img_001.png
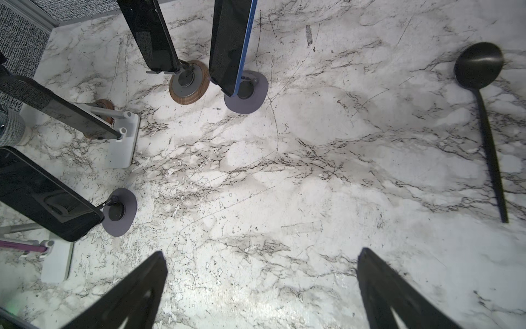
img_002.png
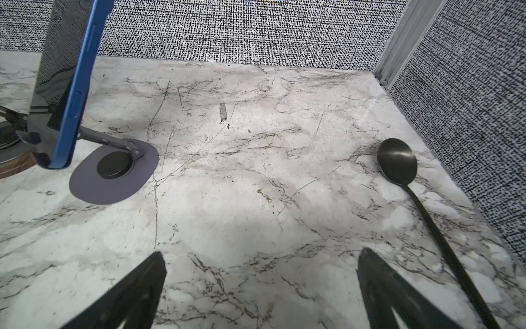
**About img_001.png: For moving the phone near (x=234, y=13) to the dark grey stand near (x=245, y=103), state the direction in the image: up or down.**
down

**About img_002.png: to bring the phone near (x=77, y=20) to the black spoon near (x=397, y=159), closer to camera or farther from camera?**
farther

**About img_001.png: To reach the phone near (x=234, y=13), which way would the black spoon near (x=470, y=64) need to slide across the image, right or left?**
left

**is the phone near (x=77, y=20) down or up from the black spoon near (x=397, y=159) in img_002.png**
up

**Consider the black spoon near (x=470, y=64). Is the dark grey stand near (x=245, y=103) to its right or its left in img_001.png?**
left

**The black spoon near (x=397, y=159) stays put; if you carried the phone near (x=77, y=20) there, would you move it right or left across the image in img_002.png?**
right

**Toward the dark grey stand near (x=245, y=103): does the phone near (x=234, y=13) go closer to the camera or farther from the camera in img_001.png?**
farther

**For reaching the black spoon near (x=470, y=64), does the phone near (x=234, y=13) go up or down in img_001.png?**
down

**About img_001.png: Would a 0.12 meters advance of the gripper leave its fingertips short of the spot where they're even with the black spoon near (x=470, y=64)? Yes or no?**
yes

